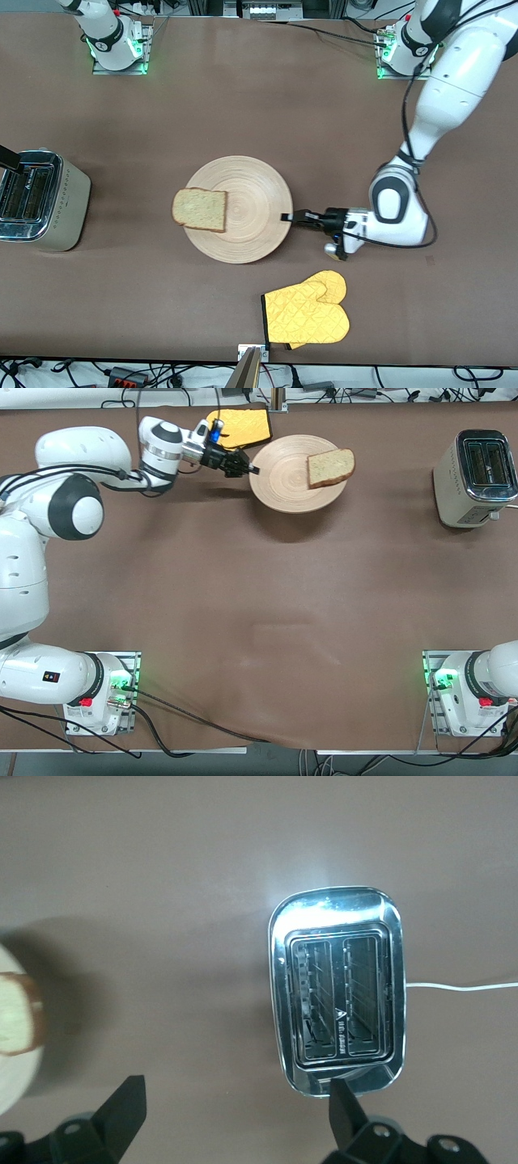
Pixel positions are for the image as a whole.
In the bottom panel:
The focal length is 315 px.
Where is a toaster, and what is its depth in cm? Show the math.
Location: (340, 991)
Edge pixels: (272, 994), (405, 988)
Size in the image = √((405 - 272)² + (994 - 988)²) = 133 px
Physical size ≈ 15.5 cm
Distance from the camera = focal length × physical size / size in the image = 315 × 15.5 / 133 = 36.7 cm
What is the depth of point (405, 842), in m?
0.511
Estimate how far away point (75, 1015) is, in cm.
55.6
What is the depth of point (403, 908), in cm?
52.7
